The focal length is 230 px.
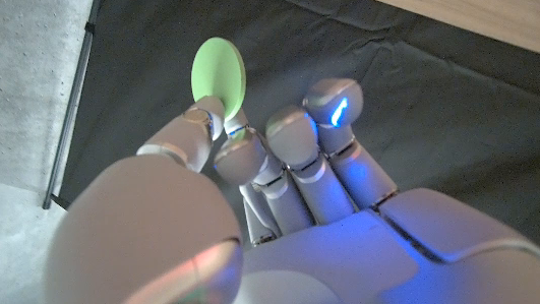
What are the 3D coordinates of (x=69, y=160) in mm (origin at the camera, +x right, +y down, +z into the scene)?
(-672, 28, 760)

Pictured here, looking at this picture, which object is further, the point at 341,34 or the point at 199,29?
the point at 199,29

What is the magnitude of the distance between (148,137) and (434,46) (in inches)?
28.35

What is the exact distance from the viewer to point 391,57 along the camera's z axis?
0.488 metres

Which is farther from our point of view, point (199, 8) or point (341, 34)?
point (199, 8)

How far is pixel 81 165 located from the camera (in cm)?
74.6

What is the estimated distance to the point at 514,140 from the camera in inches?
17.78

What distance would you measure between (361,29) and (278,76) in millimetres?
195

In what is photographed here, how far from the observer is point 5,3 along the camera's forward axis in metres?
0.586

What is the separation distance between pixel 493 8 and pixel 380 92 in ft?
0.639

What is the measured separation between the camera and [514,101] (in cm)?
44.5

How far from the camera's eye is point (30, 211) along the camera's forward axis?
862mm

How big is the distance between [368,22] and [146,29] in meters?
0.557

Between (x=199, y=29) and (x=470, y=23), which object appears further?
(x=199, y=29)

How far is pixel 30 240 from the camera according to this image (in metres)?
0.891

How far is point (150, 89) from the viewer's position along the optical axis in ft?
2.124

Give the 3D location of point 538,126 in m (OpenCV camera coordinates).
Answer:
(0.517, -0.043, 0.439)

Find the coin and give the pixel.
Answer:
(219, 72)
